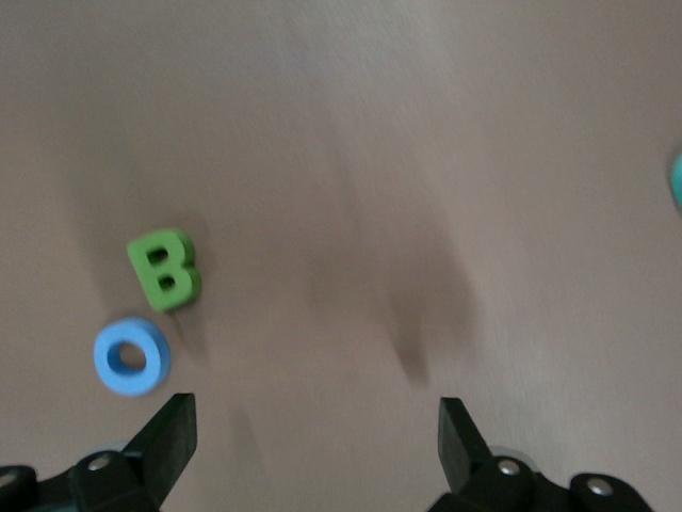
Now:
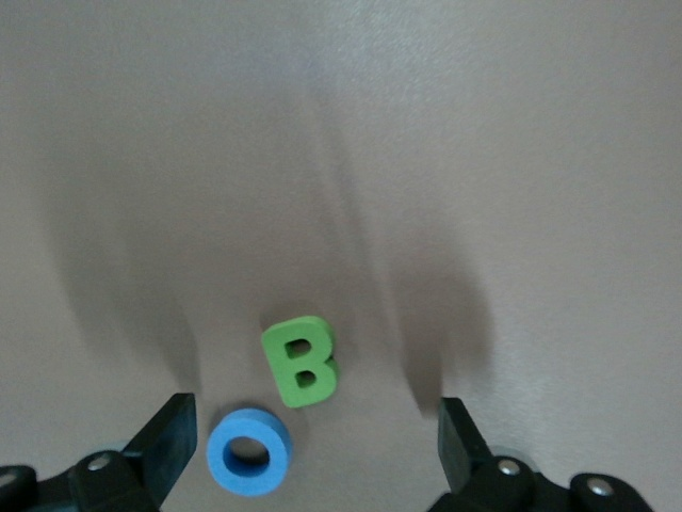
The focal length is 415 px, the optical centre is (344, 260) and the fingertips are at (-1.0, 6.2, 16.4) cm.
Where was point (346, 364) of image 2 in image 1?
[211, 273]
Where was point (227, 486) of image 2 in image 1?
[109, 384]
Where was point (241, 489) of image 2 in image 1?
[121, 386]
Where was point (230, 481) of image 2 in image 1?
[112, 380]
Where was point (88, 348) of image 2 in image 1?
out of view
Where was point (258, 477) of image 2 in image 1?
[136, 377]
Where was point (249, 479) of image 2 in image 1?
[128, 378]
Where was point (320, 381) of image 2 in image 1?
[178, 284]
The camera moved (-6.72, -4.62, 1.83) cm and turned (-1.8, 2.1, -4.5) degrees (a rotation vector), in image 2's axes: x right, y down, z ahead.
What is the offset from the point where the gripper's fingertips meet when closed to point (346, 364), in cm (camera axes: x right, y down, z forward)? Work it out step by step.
In image 1: (211, 273)
Lens distortion: small
Corrected for the turn = (211, 273) rotated by (1.8, -2.1, 4.5) degrees = (194, 249)
Parallax in x = 194 - 346 = -152 px
Pixels from centre = 194 - 344 = -150 px
Depth = (focal length × move right - pixels from centre × move ahead) / parallax = (415 × (-6.72) - (-150) × 1.83) / (-152) = (-2788.8 - (-274.5)) / (-152) = -2514.3 / (-152) = 16.5 cm
Right of the camera = (x - centre x) × depth / focal length = (346 - 344) × 16.5 / 415 = 0.1 cm
Down from the camera = (y - centre y) × depth / focal length = (364 - 260) × 16.5 / 415 = 4.1 cm
From the fingertips = (right, down, depth) - fingertips = (0.1, 4.1, 16.5) - (-1.0, 6.2, 16.4) = (1.1, -2.1, 0.1) cm
Is that point where the fingertips would close? no
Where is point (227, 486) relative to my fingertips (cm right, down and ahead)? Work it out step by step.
In image 1: (109, 384)
Lens distortion: small
Corrected for the turn = (109, 384) rotated by (1.8, -2.1, 4.5) degrees = (82, 353)
Parallax in x = 82 - 227 = -145 px
Pixels from centre = 82 - 344 = -262 px
Depth = (focal length × move right - pixels from centre × move ahead) / parallax = (415 × (-6.72) - (-262) × 1.83) / (-145) = (-2788.8 - (-479.46)) / (-145) = -2309.34 / (-145) = 15.9 cm
Right of the camera = (x - centre x) × depth / focal length = (227 - 344) × 15.9 / 415 = -4.5 cm
Down from the camera = (y - centre y) × depth / focal length = (486 - 260) × 15.9 / 415 = 8.7 cm
From the fingertips = (right, down, depth) - fingertips = (-4.5, 8.7, 15.9) - (-1.0, 6.2, 16.4) = (-3.5, 2.5, -0.5) cm
Is that point where the fingertips would close? no
